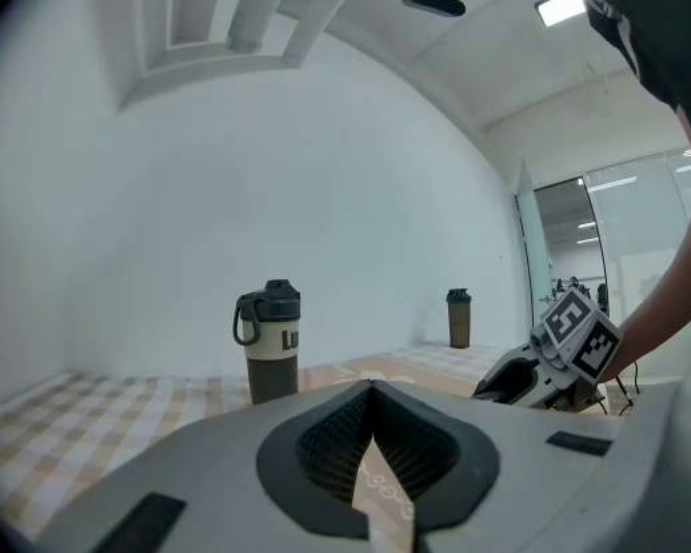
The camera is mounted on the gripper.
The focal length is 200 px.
The depth of pixel (227, 265) is 0.455 m.
The distance between the lens and pixel (308, 156) is 0.588 m.
Going straight from pixel (550, 227) to pixel (308, 156) covers 2.970 m.
Relative to the camera, pixel (488, 225) sits at a depth of 1.298 m.
